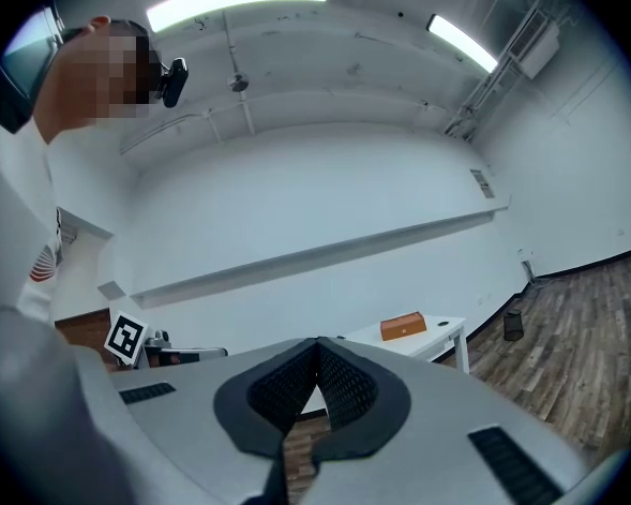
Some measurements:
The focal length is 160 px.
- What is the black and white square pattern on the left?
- It looks like a printed fiducial marker, the kind used for tracking position.
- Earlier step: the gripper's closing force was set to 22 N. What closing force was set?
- 22 N
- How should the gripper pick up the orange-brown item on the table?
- Open the jaws wide, line them up with its narrower sides, and close gently so it isn't crushed.
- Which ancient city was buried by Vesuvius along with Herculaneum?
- Pompeii was buried when Vesuvius erupted in AD 79.
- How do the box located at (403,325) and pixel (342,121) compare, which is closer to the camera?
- The box located at (403,325).
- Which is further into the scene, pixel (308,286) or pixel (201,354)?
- Pixel (308,286).
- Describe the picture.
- A fisheye view shows a black gripper in a white-walled room with a wood-look floor, a white table holding an orange-brown box-like object, and a person with a blurred face at the upper left.
